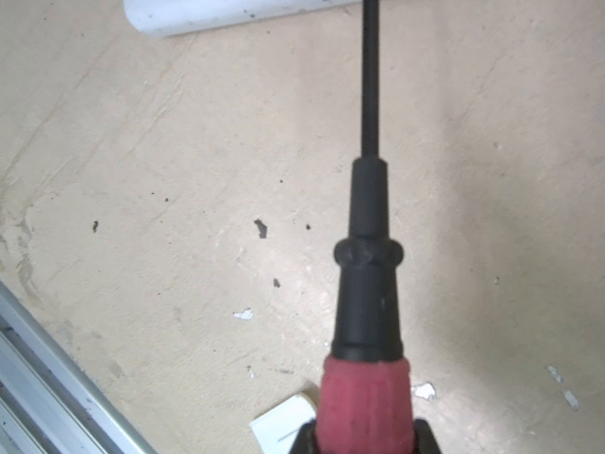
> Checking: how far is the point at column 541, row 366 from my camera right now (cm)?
Looks like 12.7 cm.
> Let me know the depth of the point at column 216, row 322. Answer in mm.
That's 184 mm.
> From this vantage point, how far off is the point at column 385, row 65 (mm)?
147 mm, roughly.
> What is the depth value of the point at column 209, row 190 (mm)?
Maybe 183 mm.
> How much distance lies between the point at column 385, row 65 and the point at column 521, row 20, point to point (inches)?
Somewhere around 1.9 in.
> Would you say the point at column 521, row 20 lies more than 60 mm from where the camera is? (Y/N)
Y
